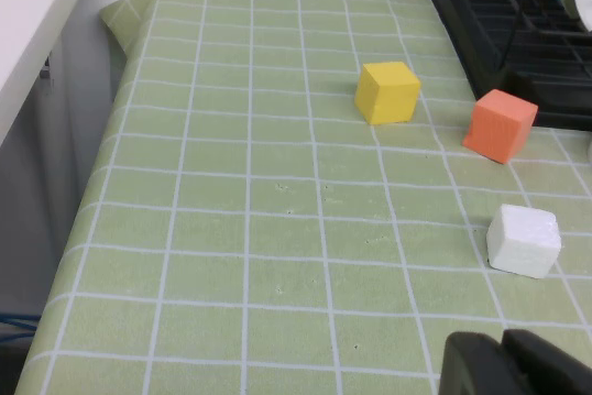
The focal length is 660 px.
In standard image coordinates, is the x value of the yellow cube at (387,88) greater than half the image width? Yes.
If the orange cube at (502,118) had been mistakenly moved to exactly where the yellow cube at (387,88) is, which way would it need to go back in the image, left or right? Right.
If pixels are streamed from the bottom row upward, does the yellow cube at (387,88) arrive before the white cube at (524,244)? No.
